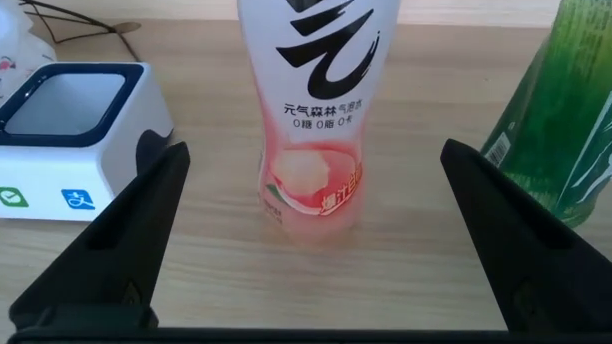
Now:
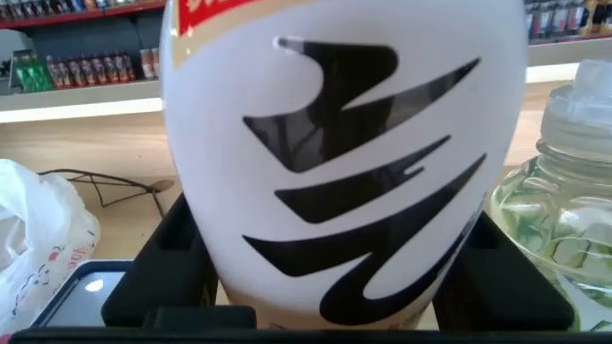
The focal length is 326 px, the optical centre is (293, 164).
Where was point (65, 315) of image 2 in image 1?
[31, 109]
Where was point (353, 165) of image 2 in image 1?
moved
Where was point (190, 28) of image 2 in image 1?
out of view
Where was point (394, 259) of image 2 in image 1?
moved
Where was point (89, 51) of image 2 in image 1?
out of view
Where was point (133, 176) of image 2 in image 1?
[90, 14]
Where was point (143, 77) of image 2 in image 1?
out of view
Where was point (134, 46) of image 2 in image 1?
out of view
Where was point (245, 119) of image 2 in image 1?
out of view
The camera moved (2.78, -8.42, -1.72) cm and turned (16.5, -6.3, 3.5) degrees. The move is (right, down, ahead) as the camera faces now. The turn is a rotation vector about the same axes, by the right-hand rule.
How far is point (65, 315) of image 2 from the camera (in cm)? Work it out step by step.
In image 1: (31, 109)
Lens distortion: small
With the camera's turn undone = (31, 109) rotated by (-16.5, 6.3, -3.5) degrees = (86, 218)
Shift in y = 218 - 315 = -97 px
Pixels from centre = 218 - 164 = 54 px
Depth = (focal length * move down - pixels from centre * move ahead) / shift = (326 * (-8.42) - 54 * (-1.72)) / (-97) = (-2744.92 - (-92.88)) / (-97) = -2652.04 / (-97) = 27.3 cm
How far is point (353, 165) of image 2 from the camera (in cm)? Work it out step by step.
In image 1: it moved, so can't triangulate
Depth by eye: about 5.4 cm
